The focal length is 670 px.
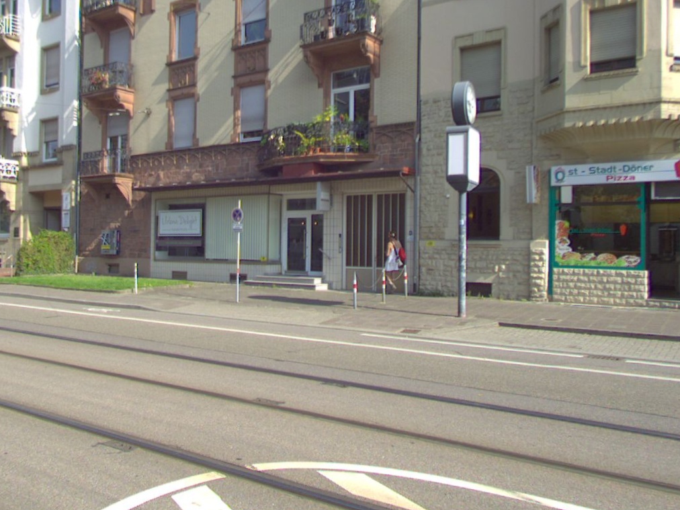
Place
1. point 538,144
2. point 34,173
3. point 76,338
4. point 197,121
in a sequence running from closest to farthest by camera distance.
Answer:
point 76,338 → point 538,144 → point 197,121 → point 34,173

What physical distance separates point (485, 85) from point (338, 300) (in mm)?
7232

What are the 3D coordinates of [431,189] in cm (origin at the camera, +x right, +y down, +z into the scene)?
(259, -188, 2039)

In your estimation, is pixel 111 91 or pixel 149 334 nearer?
pixel 149 334

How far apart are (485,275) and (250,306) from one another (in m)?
6.66

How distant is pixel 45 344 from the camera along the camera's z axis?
9431 millimetres

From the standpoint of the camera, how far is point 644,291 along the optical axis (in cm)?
1763

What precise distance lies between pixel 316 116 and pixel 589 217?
29.1 feet

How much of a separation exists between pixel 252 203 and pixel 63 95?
12.4m

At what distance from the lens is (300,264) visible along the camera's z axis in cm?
2609

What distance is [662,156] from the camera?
17.4 meters

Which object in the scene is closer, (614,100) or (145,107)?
(614,100)

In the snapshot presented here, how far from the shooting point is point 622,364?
10.9 meters

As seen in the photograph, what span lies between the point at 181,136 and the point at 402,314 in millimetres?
13641

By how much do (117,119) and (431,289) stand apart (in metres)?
15.8

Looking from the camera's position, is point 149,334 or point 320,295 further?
point 320,295

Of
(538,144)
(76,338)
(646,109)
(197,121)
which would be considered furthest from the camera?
(197,121)

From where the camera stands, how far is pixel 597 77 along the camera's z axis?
1711 cm

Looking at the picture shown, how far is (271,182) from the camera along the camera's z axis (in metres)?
22.2

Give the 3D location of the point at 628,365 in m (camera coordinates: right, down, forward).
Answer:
(4.22, 1.59, 10.96)

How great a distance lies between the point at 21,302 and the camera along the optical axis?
719 inches

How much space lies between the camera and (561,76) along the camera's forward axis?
57.8 ft

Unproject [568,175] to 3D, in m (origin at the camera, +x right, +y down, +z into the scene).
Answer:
(5.73, -1.99, 18.36)
